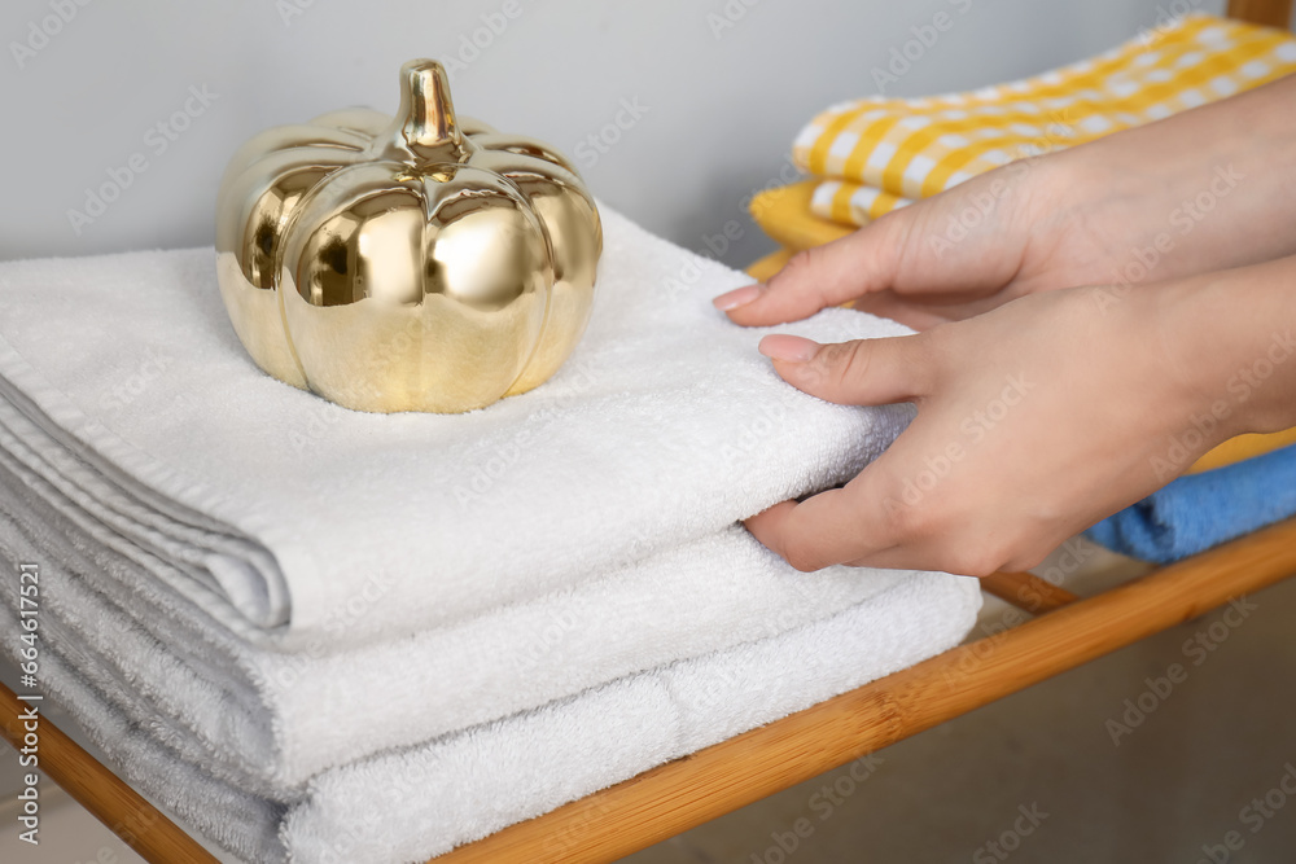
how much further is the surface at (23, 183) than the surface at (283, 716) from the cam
17.3 centimetres.

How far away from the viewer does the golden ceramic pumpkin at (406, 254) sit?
51.2 centimetres.

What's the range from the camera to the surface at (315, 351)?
52.9 centimetres.

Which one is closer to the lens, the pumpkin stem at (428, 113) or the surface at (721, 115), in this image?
The pumpkin stem at (428, 113).

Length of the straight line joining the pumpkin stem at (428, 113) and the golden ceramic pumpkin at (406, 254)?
6.0 centimetres.

